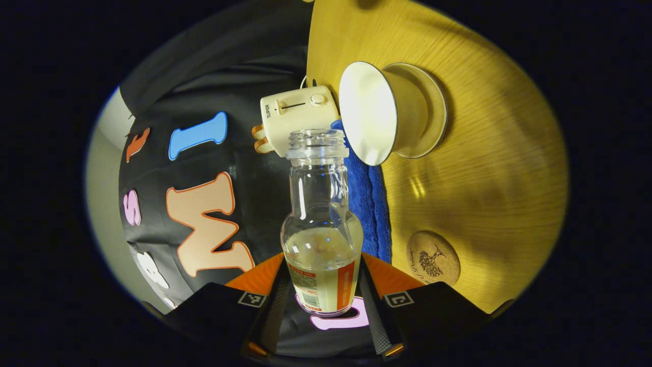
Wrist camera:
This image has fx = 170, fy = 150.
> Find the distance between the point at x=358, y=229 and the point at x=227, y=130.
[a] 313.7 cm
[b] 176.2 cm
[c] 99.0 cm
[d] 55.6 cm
d
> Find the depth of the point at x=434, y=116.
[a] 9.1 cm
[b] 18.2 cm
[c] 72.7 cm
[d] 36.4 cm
a
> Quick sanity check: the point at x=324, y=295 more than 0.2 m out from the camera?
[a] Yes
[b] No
b
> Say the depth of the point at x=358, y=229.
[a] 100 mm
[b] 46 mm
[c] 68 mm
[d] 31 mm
a
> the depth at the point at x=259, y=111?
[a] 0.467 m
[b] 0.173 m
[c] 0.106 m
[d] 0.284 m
a
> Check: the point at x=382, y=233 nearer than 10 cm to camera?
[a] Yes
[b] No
b
